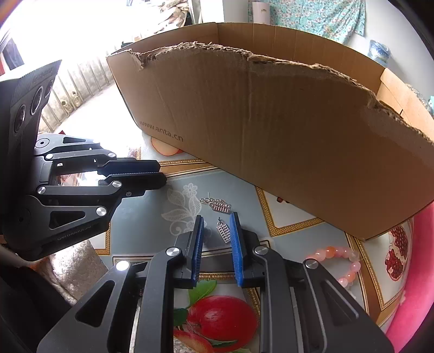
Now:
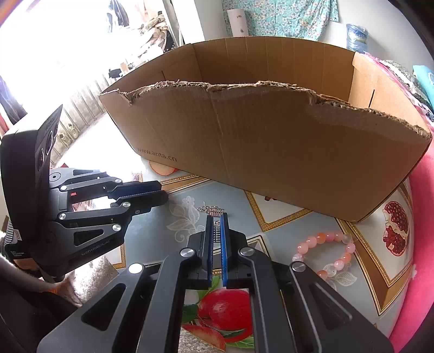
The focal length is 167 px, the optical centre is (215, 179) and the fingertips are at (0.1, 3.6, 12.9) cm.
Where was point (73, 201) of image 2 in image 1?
[57, 172]
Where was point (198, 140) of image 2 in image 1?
[216, 122]
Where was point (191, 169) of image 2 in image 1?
[198, 153]
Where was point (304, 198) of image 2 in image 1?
[320, 206]
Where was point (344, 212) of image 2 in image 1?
[356, 229]
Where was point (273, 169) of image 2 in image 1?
[297, 171]
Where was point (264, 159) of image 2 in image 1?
[290, 158]
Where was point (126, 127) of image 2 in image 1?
[132, 95]
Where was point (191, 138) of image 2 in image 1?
[208, 119]
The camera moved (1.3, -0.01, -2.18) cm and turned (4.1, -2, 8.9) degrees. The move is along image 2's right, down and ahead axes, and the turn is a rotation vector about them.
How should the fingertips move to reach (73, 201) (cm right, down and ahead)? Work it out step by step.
Same point in image 1: (57, 172)
Lens distortion: too large to triangulate
Depth by eye ≈ 12.5 cm
Right of the camera ≈ -14.7 cm
Down from the camera ≈ 2.2 cm
From the fingertips = (right, down, depth) − fingertips = (-14.7, 2.2, 12.5) − (0.1, 3.6, 12.9) = (-14.8, -1.4, -0.4) cm
If I closed now, would that point be between the fingertips? no
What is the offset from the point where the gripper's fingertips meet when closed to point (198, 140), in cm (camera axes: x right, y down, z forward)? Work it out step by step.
Same point in image 1: (216, 122)
Lens distortion: small
Without the rotation = (216, 122) rotated by (-4.1, 2, -8.9) degrees = (214, 135)
Shift in x = 214 − 198 = 16 px
Pixels from centre = 214 − 215 = -1 px
Depth = (focal length × move right − pixels from centre × move ahead) ÷ shift = (167 × 1.3 − (-1) × (-2.18)) ÷ 16 = (217.1 − 2.18) ÷ 16 = 214.92 ÷ 16 = 13.4 cm
Right of the camera = (x − centre x) × depth ÷ focal length = (198 − 215) × 13.4 ÷ 167 = -1.4 cm
Down from the camera = (y − centre y) × depth ÷ focal length = (140 − 179) × 13.4 ÷ 167 = -3.1 cm
From the fingertips = (right, down, depth) − fingertips = (-1.4, -3.1, 13.4) − (0.1, 3.6, 12.9) = (-1.5, -6.7, 0.5) cm
If I closed now, would that point be between the fingertips? no
